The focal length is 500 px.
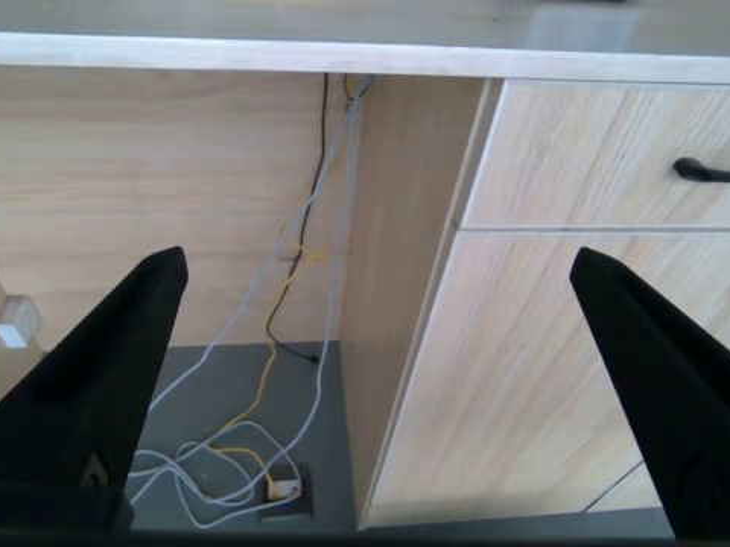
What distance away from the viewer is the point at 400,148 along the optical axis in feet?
1.897

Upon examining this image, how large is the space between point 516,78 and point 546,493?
2.645 ft

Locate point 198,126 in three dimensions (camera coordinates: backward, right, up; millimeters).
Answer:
(-854, -279, 247)

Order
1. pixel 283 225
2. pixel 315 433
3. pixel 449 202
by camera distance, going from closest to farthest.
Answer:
pixel 449 202 < pixel 283 225 < pixel 315 433

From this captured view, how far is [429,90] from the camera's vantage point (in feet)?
1.511

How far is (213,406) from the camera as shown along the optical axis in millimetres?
1158

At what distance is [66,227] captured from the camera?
0.964 meters

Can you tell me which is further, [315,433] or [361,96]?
[315,433]

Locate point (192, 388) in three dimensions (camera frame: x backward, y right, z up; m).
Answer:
(-1.184, -0.406, -0.276)

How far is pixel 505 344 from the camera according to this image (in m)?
0.549

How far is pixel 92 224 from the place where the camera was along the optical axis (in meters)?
0.966

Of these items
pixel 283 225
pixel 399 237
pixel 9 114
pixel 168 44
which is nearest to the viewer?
pixel 168 44

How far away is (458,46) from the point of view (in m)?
0.314

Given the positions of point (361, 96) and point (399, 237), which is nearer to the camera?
point (399, 237)

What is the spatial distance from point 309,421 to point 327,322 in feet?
0.789

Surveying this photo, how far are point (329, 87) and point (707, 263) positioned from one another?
0.580 meters

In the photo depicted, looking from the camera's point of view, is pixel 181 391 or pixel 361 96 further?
pixel 181 391

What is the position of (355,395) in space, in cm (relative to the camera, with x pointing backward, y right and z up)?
(-99.4, -1.5, -24.5)

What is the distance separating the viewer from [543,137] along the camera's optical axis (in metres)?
0.365

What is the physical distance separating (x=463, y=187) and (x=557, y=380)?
33.8cm

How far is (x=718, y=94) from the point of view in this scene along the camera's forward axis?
36.1cm

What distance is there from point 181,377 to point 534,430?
83.4 cm

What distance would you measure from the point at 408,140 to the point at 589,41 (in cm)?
22.5
